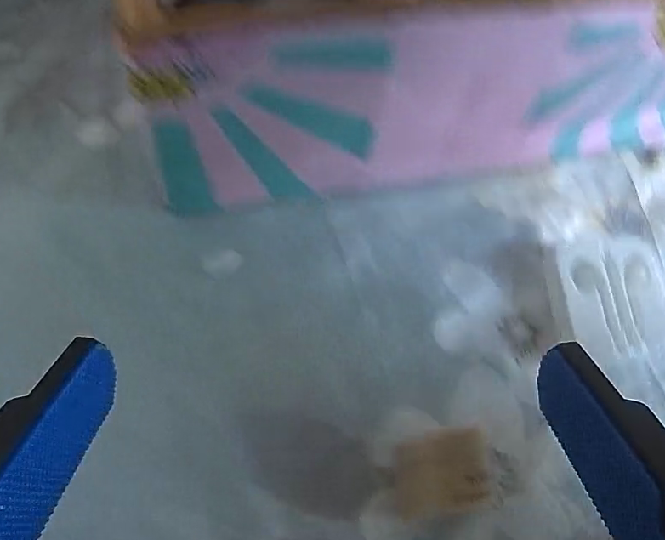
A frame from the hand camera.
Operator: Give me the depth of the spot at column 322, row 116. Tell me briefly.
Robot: 18.8 centimetres or so.
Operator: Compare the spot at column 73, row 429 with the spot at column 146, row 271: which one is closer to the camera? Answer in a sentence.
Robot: The spot at column 73, row 429 sits closer.
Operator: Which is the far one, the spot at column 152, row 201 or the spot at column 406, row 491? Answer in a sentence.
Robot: I'd go with the spot at column 152, row 201.
